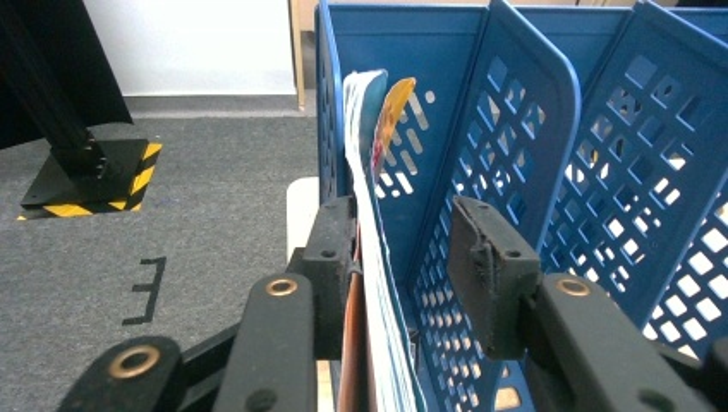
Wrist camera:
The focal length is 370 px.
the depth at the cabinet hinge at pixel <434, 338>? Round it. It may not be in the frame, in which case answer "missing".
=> missing
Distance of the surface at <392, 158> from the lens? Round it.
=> 0.25 meters
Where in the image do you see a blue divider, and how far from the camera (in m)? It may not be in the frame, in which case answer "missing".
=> <505, 146>, 0.18 meters
